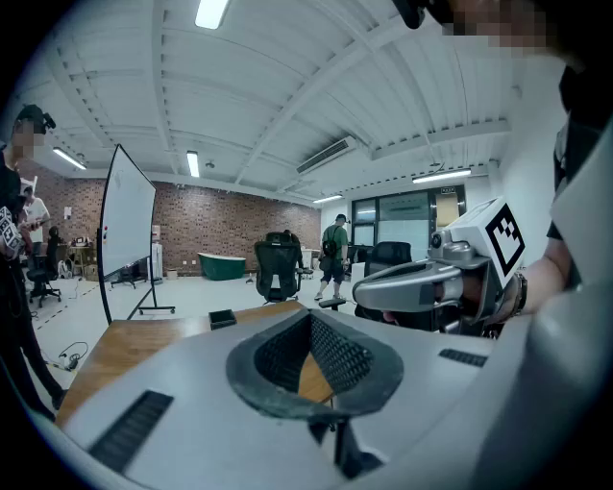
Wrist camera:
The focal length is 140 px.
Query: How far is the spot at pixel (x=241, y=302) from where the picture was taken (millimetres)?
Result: ~2377 millimetres.
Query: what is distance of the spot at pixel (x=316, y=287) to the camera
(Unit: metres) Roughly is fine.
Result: ~3.47 metres.
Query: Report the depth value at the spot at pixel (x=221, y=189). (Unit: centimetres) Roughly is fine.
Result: ~386 centimetres.
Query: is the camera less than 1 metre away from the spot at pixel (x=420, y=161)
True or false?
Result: False.
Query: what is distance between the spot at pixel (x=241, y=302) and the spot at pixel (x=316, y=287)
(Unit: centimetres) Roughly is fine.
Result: ~178 centimetres.
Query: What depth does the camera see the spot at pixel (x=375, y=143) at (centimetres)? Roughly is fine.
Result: ~227 centimetres.
